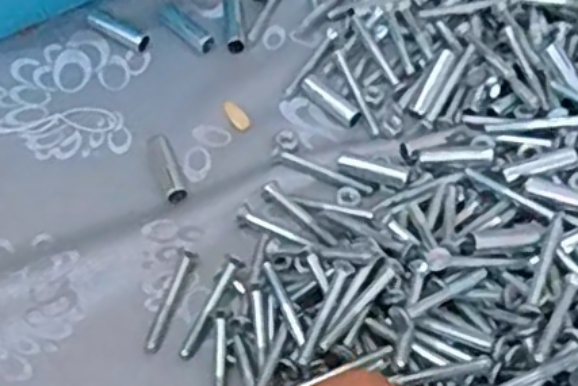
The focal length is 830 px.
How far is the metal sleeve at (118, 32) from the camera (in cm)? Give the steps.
Endpoints: (87, 16), (148, 47)
Real span ≈ 4.1 cm
Apparent span = √((148 − 87)² + (47 − 16)²) = 68 px
Depth = focal length × real span / apparent span = 830 × 4.1 / 68 = 50.0 cm
